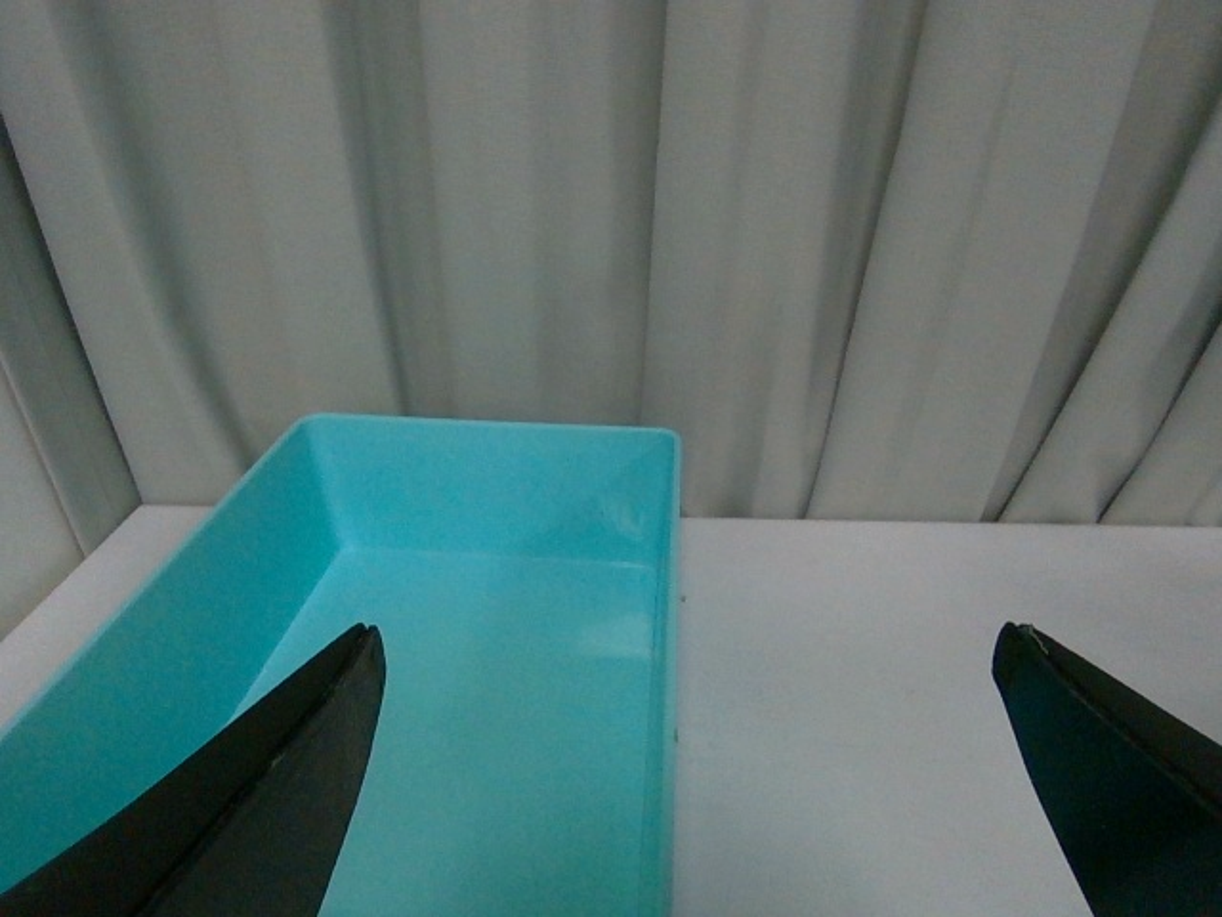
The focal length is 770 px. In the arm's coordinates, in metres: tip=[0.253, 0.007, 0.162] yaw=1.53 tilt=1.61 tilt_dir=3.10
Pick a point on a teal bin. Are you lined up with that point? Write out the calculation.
Teal bin: at (506, 553)
Spot straight below the gripper: below the image
Error right in the image ≈ -0.072 m
Error up in the image ≈ 0.354 m
Image right, in the arm's axes = (cos(yaw), sin(yaw)) = (cos(1.53), sin(1.53)) = (0.041, 0.999)
Image up, in the arm's axes = (-sin(yaw), cos(yaw)) = (-0.999, 0.041)
Move = error right × image right + error up × image up = -0.072 × (0.041, 0.999) + 0.354 × (-0.999, 0.041) = (-0.357, -0.057) m
Target = tip + move = (0.253, 0.007) + (-0.357, -0.057) = (-0.104, -0.050) m
Length of the move = √((-0.357)² + (-0.057)²) = 0.362 m
Lined up (within 0.02 m)? 0.362 ≥ 0.02, so no
